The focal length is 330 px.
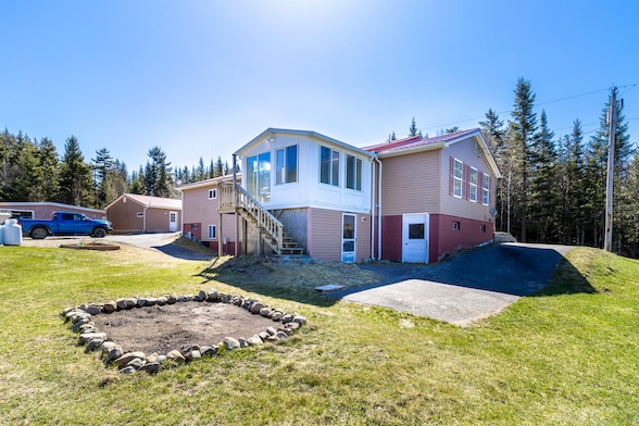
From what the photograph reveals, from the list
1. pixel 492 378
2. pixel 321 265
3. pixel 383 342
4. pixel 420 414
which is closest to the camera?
pixel 420 414

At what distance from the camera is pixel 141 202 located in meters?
28.2

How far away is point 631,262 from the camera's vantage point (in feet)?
49.8

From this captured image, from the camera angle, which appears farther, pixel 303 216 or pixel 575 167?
pixel 575 167

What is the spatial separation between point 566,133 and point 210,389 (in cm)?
4218

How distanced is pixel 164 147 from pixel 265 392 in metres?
60.9

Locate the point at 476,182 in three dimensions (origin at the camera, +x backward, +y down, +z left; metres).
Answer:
(-17.38, -1.65, -8.31)

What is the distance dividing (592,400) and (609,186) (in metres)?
17.9

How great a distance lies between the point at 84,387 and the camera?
9.94 feet

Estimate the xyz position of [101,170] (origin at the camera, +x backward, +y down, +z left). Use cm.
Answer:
(-4618, -618, 3137)

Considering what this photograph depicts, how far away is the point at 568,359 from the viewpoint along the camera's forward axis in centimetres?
412

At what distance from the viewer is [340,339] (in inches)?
175

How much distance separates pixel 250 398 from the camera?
2949mm

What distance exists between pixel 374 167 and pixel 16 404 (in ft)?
45.3

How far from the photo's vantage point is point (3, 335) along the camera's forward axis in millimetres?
4273

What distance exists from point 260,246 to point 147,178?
5041 cm

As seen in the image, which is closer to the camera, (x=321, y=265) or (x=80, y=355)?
(x=80, y=355)

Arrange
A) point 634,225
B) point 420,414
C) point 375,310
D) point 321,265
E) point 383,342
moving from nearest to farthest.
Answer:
point 420,414 → point 383,342 → point 375,310 → point 321,265 → point 634,225

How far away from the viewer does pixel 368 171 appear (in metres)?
14.7

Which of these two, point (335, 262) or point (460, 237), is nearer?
point (335, 262)

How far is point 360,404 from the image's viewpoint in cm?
291

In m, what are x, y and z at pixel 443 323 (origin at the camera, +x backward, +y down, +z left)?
(-5.50, 1.83, -2.07)

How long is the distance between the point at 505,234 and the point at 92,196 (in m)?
45.4
